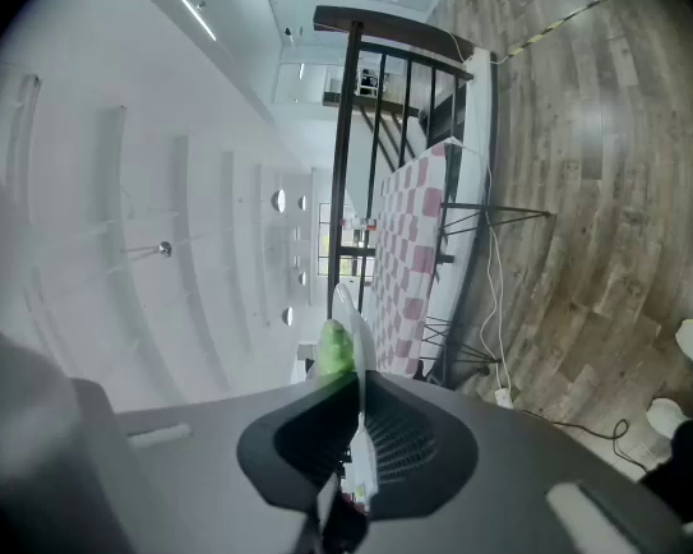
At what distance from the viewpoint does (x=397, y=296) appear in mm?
771

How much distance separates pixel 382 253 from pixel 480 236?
31.81 inches

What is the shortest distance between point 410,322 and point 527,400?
3.033 feet

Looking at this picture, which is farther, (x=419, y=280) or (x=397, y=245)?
(x=397, y=245)

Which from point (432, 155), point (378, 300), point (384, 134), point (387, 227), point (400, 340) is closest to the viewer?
point (432, 155)

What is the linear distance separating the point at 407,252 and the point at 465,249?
3.034ft

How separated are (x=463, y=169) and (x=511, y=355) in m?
1.450

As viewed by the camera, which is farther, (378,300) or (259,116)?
(259,116)

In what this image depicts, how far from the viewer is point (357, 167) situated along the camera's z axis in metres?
2.519

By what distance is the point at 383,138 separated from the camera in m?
2.328

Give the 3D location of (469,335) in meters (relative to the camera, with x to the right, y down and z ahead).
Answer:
(0.944, 0.452, 1.291)

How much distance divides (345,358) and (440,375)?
1.731 m

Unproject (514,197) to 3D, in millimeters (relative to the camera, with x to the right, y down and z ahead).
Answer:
(1020, -505, 891)

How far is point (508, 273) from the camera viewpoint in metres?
0.959

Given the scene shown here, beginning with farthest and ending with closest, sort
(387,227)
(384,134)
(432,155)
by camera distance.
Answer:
(384,134) > (387,227) > (432,155)

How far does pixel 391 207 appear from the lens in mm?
906

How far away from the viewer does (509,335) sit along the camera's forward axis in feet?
3.003

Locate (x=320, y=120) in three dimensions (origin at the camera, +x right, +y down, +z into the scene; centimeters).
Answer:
(-52.8, -288.7, 305.3)

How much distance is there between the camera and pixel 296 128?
3.137 metres

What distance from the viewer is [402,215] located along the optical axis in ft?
2.411

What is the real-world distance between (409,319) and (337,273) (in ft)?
2.508

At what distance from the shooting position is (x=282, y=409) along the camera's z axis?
6.7 cm

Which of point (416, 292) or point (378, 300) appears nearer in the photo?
point (416, 292)
